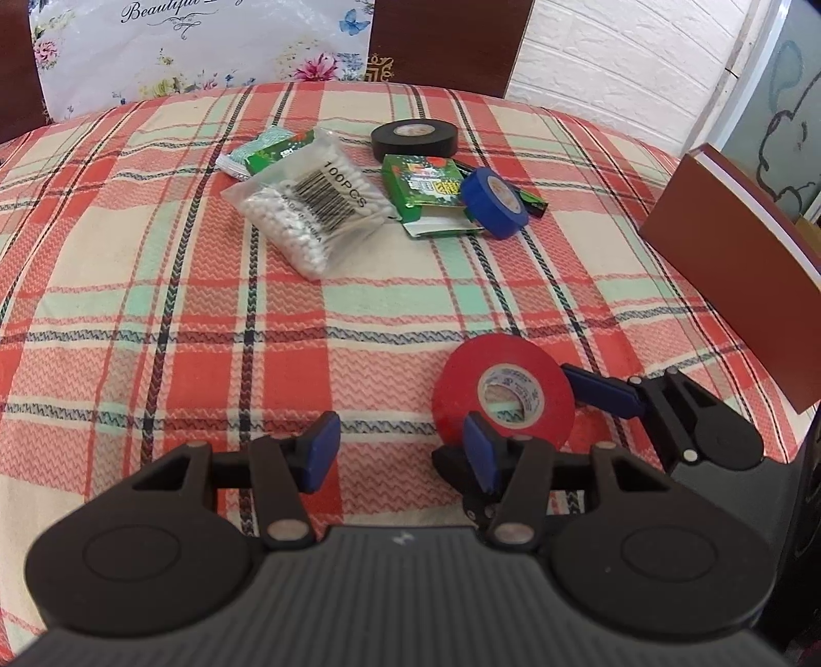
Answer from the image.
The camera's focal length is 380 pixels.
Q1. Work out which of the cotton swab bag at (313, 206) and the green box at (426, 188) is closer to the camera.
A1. cotton swab bag

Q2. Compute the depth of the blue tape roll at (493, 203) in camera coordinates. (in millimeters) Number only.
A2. 246

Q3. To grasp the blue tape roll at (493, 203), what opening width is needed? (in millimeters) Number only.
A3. 54

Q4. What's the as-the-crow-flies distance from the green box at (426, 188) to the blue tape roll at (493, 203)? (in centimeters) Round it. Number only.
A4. 5

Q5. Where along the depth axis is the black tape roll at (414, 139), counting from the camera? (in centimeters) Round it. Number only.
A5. 29

